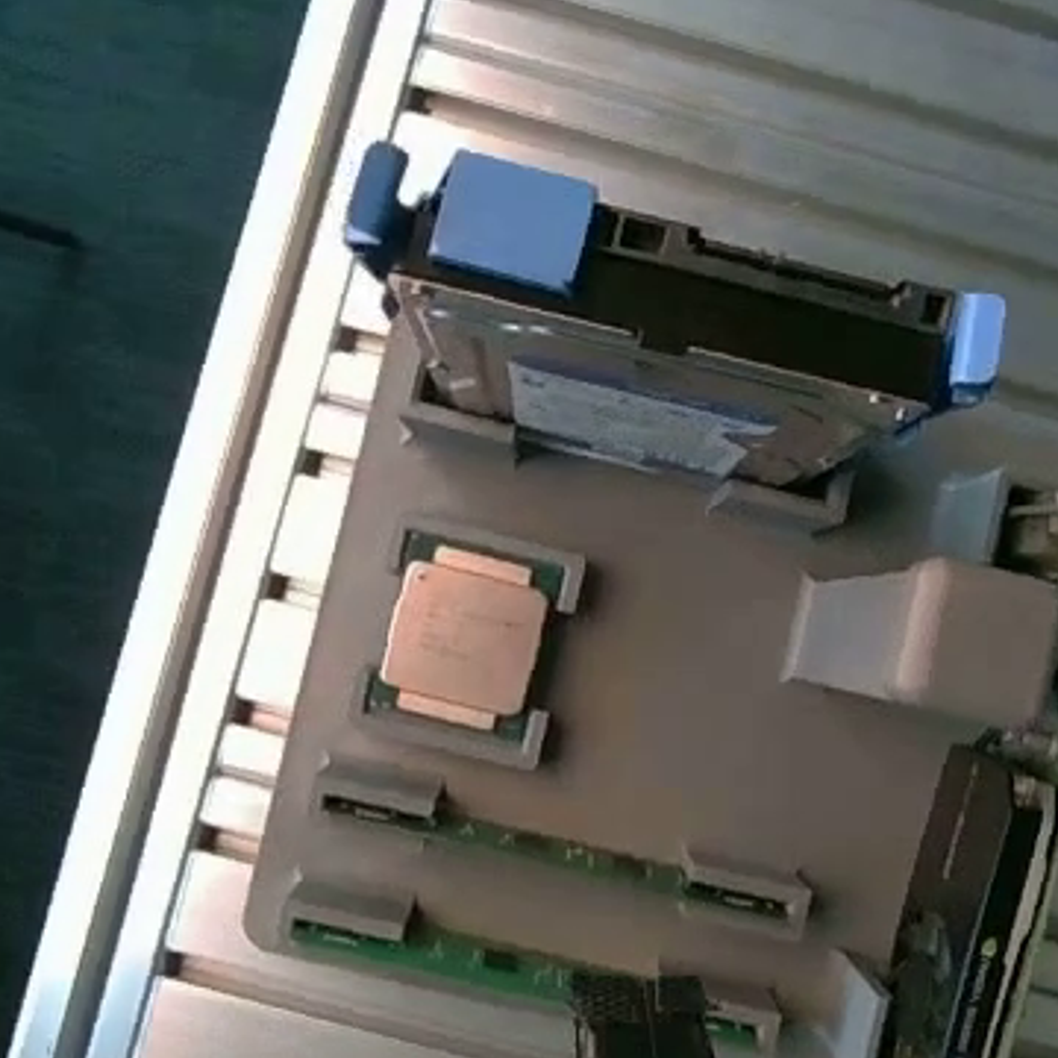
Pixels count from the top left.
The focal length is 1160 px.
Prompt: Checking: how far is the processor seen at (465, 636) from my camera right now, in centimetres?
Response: 33.8 cm or so.

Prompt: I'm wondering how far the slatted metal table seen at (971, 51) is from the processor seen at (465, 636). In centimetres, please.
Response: Close to 25.0 cm.

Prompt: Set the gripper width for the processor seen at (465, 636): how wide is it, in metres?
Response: I'd say 0.044 m.

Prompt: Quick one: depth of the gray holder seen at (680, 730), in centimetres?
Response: Roughly 35.2 cm from the viewpoint.

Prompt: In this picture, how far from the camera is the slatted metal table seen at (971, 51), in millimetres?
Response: 374 mm from the camera.

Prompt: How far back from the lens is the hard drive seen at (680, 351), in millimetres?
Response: Somewhere near 208 mm.

